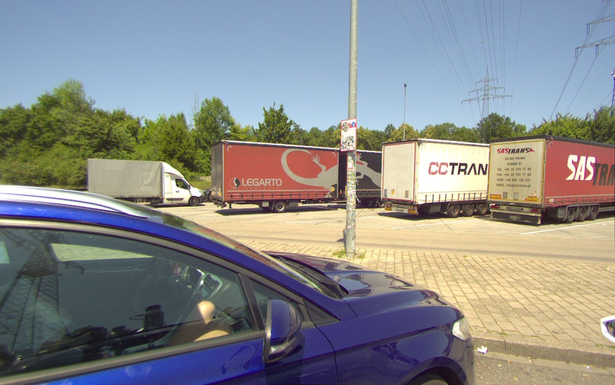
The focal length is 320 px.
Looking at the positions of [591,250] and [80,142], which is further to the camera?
[80,142]

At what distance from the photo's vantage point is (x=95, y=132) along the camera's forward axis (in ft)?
120

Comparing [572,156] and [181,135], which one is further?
[181,135]

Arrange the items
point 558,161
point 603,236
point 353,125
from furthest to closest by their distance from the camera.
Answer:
point 558,161 > point 603,236 > point 353,125

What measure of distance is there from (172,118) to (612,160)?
39805 millimetres

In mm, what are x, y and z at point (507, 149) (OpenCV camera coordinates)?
(9663, -2141, 15398)

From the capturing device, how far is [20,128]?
38.0 m

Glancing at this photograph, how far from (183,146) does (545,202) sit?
1368 inches

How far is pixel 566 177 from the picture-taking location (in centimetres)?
1551

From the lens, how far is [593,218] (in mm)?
16346

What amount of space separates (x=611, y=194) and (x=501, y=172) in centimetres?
858

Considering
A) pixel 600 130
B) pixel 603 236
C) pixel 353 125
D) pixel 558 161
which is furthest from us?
pixel 600 130

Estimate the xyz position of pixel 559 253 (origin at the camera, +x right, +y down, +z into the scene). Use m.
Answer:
(6.10, 1.37, 7.72)

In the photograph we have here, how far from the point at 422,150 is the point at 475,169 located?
4.58m

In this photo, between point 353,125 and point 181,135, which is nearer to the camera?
point 353,125

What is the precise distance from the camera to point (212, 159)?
18318mm

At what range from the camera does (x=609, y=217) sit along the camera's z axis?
56.2 feet

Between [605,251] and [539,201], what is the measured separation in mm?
7050

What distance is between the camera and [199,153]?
38.6 meters

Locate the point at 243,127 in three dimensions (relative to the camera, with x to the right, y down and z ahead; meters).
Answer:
(-9.25, -9.02, 43.93)

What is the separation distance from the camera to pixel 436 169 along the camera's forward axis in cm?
1663

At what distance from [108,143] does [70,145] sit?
4569 mm

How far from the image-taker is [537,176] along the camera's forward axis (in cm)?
1403
